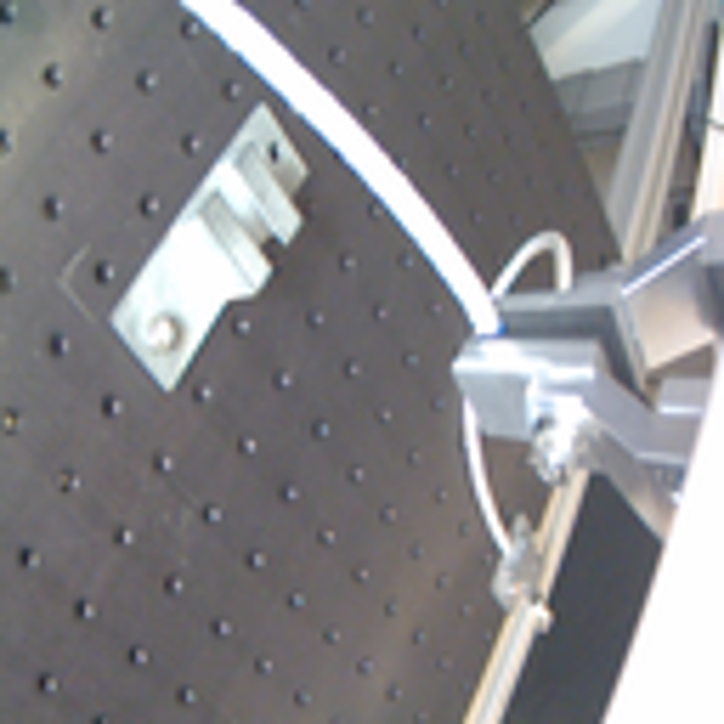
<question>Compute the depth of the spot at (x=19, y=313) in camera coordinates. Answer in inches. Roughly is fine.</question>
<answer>It's roughly 6 inches from the lens.</answer>
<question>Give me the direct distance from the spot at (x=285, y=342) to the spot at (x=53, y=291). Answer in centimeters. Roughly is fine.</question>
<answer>Just about 9 centimeters.</answer>
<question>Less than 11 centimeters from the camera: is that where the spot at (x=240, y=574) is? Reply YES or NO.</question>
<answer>NO.</answer>
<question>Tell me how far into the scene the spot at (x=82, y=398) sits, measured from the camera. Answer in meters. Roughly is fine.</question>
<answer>0.18 meters, roughly.</answer>
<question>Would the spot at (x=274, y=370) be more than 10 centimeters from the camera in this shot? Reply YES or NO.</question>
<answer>YES.</answer>
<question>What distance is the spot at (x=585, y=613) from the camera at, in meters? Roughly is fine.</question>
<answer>0.38 meters or so.</answer>
